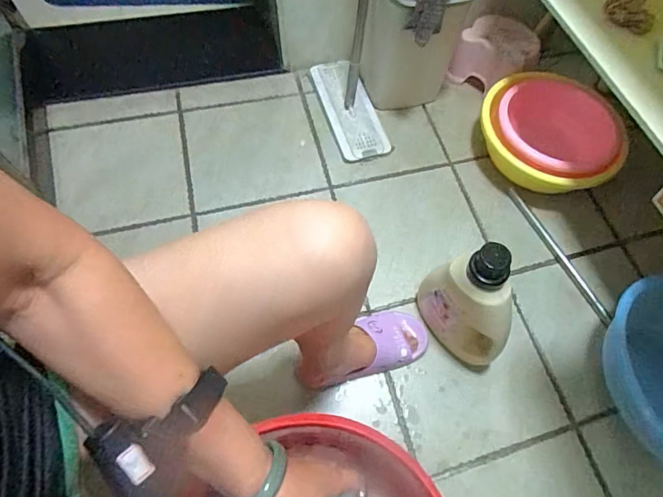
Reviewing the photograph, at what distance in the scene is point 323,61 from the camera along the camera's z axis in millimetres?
1171

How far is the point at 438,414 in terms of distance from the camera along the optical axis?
31.15 inches

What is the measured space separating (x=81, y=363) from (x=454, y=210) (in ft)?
2.681

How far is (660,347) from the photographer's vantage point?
737 mm

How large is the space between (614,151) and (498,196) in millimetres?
259

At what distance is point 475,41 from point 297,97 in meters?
0.479

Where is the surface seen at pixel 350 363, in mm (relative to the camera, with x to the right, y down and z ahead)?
(36, 192, 760)

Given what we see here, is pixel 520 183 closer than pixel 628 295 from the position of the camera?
No

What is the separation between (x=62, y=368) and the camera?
0.336 meters

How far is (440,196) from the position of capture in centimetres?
100.3

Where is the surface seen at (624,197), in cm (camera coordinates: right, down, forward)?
(70.2, -12.2, 98.1)

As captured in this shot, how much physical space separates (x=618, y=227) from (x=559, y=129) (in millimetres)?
279

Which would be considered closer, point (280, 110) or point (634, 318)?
point (634, 318)

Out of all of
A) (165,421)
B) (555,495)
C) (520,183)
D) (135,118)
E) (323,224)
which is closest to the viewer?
(165,421)

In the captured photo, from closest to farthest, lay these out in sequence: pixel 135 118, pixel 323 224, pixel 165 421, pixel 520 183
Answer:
pixel 165 421
pixel 323 224
pixel 520 183
pixel 135 118

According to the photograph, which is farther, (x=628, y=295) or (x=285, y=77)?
(x=285, y=77)

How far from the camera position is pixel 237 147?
3.544ft

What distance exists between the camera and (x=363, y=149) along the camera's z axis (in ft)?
3.403

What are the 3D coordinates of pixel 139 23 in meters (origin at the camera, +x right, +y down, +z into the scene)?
(-0.555, -0.661, 1.286)

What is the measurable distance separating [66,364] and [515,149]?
0.926m

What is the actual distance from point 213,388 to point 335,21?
1.002 m

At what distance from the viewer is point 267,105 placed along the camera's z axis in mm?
1114

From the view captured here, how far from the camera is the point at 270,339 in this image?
43.3 centimetres
